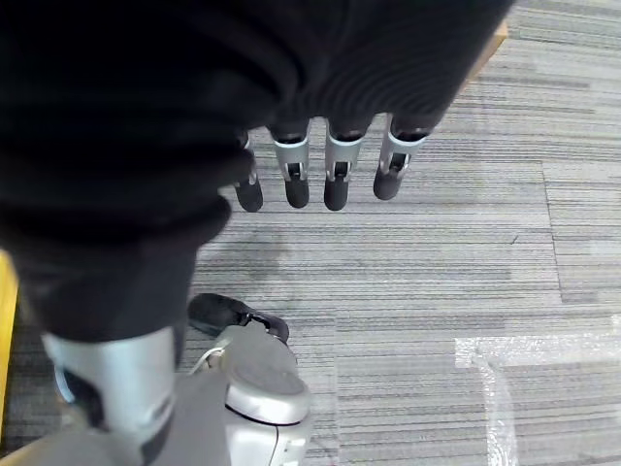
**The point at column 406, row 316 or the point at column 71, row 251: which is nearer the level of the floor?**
The point at column 406, row 316

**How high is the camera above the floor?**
58.0 centimetres

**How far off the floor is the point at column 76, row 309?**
51.4 centimetres

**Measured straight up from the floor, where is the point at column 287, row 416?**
34.2 centimetres

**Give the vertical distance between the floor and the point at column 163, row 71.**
54.1 centimetres

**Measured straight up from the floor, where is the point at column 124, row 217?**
52.7 centimetres

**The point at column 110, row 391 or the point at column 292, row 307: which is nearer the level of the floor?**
The point at column 292, row 307

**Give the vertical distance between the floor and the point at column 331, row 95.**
52.1 centimetres

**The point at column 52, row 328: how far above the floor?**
51.0 centimetres

